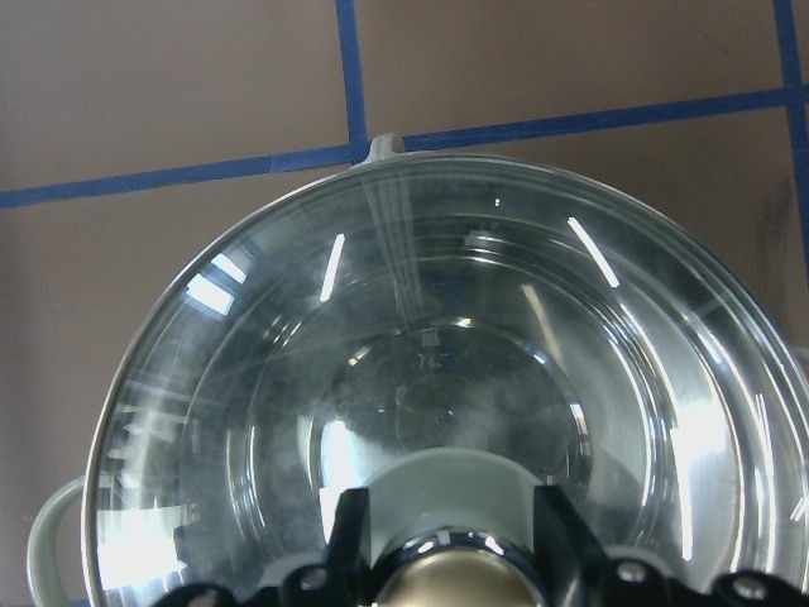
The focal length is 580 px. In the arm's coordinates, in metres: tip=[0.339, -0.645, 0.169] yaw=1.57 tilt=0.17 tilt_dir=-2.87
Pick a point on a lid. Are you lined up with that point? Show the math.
Lid: pixel (498, 306)
Where the gripper would land: (451, 519)
Gap right in the image ≈ 0.025 m
Gap up in the image ≈ 0.064 m
Image right, in the arm's axes = (cos(yaw), sin(yaw)) = (cos(1.57), sin(1.57)) = (0.001, 1.000)
Image up, in the arm's axes = (-sin(yaw), cos(yaw)) = (-1.000, 0.001)
Move = gap right * image right + gap up * image up = 0.025 * (0.001, 1.000) + 0.064 * (-1.000, 0.001) = (-0.064, 0.025) m
New position = tip + move = (0.339, -0.645) + (-0.064, 0.025) = (0.275, -0.620) m
Distance to move = sqrt((-0.064)^2 + 0.025^2) = 0.069 m
Lined up (within 0.02 m)? 0.069 >= 0.02, so no
